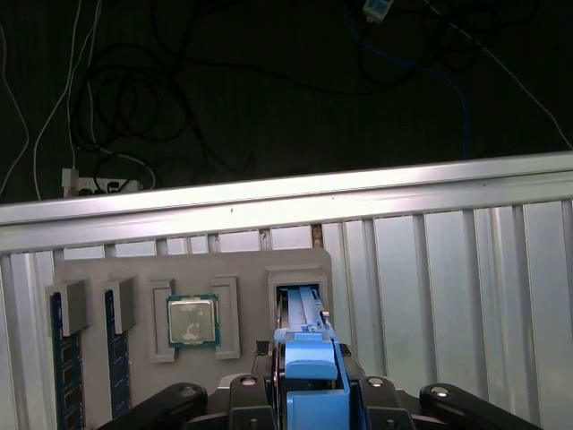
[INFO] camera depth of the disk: 12 cm
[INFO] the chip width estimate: 4 cm
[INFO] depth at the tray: 27 cm
